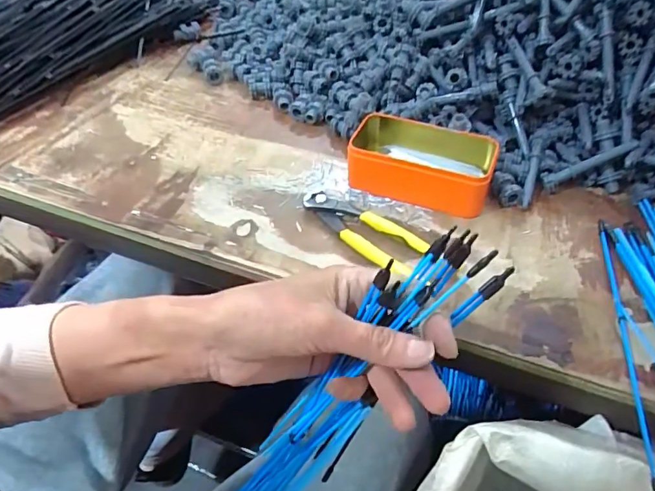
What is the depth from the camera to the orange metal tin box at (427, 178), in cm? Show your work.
Edges: (347, 145), (491, 181)
Actual span parallel to the image plane: about 15.2 cm
Span in the image = sqrt((491 - 347)^2 + (181 - 145)^2) = 148 px
Focal length: about 480 px
Depth = focal length * actual span / span in the image = 480 * 15.2 / 148 = 49.3 cm
